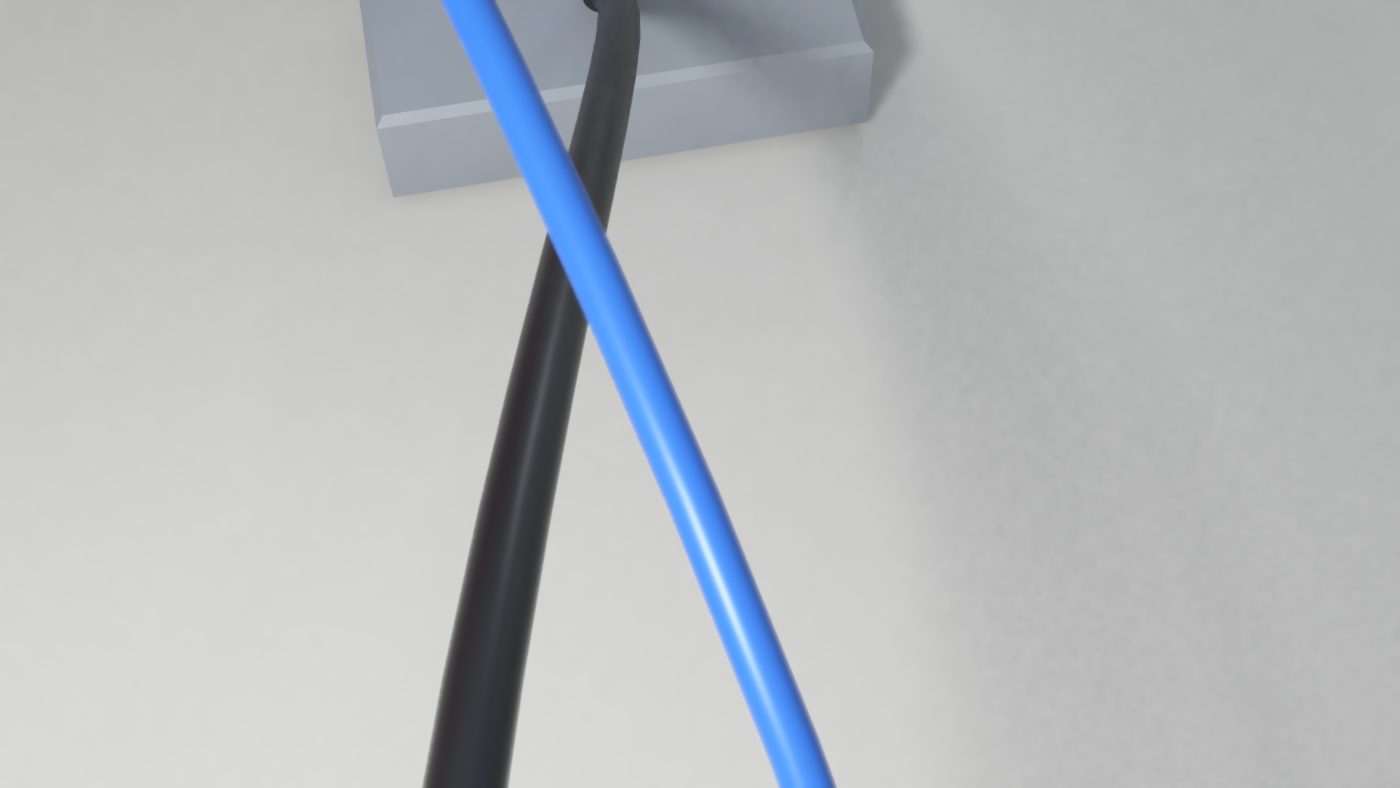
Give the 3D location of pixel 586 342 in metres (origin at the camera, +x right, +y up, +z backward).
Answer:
(-0.026, 0.012, -0.443)

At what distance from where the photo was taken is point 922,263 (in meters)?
0.453

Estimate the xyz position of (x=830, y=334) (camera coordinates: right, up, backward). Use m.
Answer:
(0.030, 0.014, -0.443)

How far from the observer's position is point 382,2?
45.7cm

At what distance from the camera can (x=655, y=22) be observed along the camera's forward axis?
1.485ft

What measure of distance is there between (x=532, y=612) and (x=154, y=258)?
0.885 feet

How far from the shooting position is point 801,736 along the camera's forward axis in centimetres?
19.2

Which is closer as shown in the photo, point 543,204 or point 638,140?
point 543,204

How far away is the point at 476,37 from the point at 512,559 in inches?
2.27

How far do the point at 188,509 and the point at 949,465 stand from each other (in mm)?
166

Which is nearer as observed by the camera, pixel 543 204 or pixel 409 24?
pixel 543 204

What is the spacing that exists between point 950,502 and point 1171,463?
5.0 cm

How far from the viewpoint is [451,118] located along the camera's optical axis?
0.442 metres

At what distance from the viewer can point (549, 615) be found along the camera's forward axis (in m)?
0.408

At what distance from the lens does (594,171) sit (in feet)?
0.972

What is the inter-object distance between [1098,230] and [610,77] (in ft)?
0.537

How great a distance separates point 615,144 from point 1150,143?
202 mm

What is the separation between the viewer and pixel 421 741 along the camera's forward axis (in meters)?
0.394

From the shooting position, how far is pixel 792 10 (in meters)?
0.454

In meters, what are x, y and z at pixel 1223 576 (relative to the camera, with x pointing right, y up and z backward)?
(0.110, -0.038, -0.411)

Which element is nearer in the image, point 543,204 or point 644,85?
point 543,204
